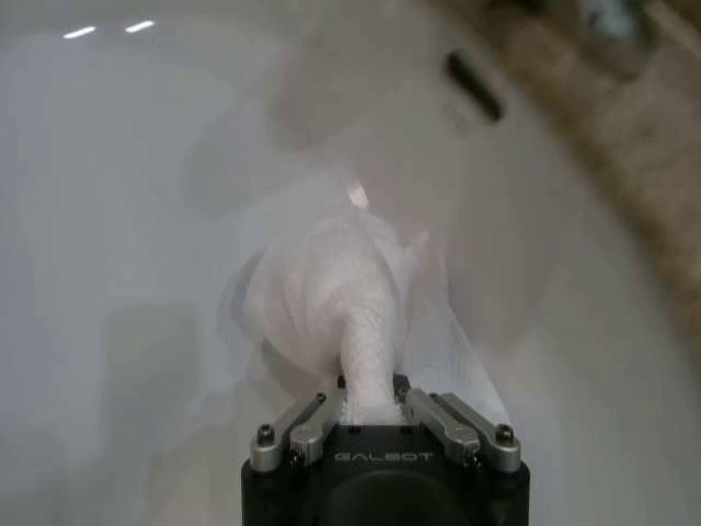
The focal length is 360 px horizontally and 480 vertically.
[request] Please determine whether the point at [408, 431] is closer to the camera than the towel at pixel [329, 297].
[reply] yes
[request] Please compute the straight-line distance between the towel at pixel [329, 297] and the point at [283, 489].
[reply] approx. 8.9 centimeters
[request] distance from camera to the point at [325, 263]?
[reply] approx. 19.7 centimeters
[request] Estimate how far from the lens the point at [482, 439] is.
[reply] approx. 12.8 centimeters
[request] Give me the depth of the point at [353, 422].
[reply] approx. 15.6 centimeters
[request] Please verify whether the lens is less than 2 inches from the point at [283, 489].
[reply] no
